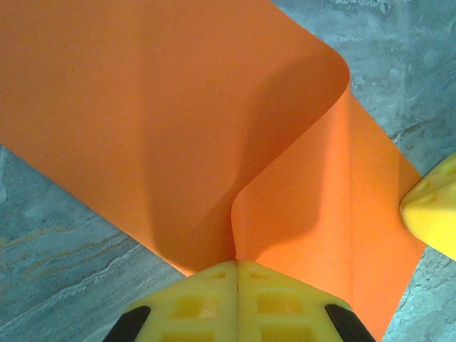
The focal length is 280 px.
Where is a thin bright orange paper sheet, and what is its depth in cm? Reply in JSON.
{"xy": [169, 112], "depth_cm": 9.2}
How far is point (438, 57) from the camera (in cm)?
14.0
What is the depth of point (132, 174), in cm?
8.8
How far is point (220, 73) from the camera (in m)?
0.099
